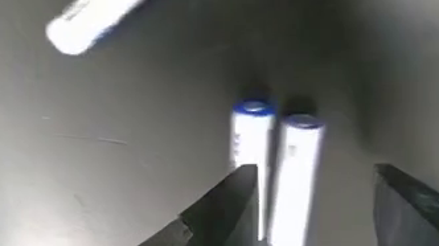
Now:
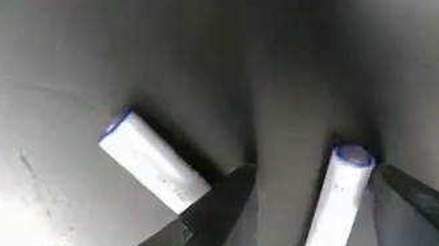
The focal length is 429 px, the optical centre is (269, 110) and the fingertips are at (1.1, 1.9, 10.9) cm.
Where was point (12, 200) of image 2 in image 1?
[65, 232]
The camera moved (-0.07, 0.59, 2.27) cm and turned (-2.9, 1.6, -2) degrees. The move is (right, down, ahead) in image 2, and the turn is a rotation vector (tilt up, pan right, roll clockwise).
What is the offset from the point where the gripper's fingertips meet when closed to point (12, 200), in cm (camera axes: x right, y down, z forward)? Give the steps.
Match in image 1: (65, 232)
Lens distortion: small
With the camera's turn undone = (65, 232) rotated by (2.9, -1.6, 2) degrees = (49, 203)
Parallax in x = 49 − 12 = 37 px
Pixels from centre = 49 − 269 = -220 px
Depth = (focal length × move right − pixels from centre × move ahead) / parallax = (429 × (-0.07) − (-220) × 2.27) / 37 = (-30.03 − (-499.4)) / 37 = 469.37 / 37 = 12.7 cm
Right of the camera = (x − centre x) × depth / focal length = (12 − 269) × 12.7 / 429 = -7.6 cm
Down from the camera = (y − centre y) × depth / focal length = (200 − 110) × 12.7 / 429 = 2.7 cm
Offset = (right, down, depth) − fingertips = (-7.6, 2.7, 12.7) − (1.1, 1.9, 10.9) = (-8.7, 0.8, 1.8) cm
Between the fingers? no
